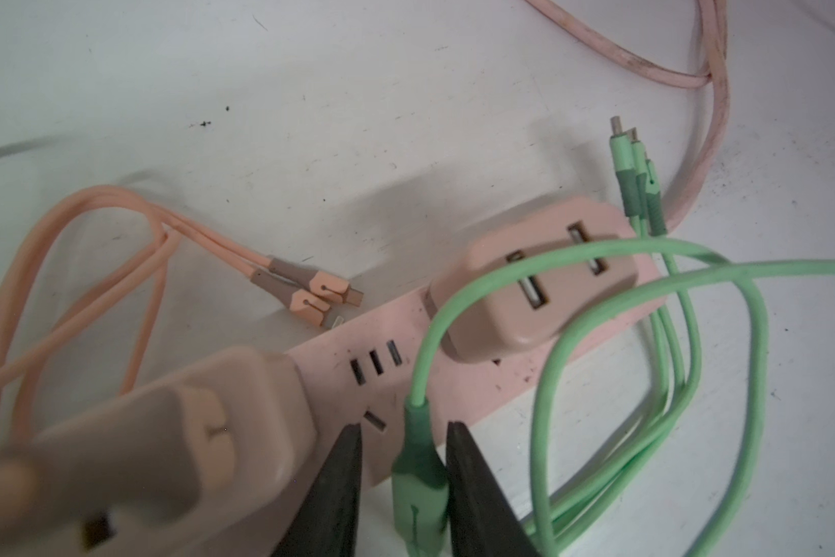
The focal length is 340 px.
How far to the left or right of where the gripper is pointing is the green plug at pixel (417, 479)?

0.3cm right.

